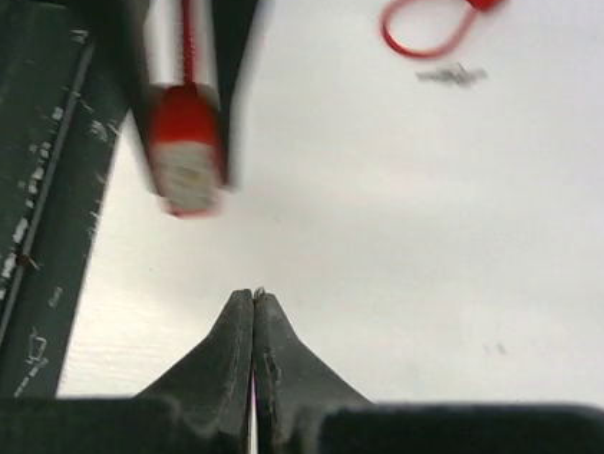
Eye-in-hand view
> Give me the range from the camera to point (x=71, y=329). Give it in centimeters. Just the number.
33
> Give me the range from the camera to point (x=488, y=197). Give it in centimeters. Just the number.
43
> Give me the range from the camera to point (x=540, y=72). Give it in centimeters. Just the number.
50
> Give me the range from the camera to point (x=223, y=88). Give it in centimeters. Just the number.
17
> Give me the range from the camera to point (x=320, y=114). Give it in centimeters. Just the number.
43
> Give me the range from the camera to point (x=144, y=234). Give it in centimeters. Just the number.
35
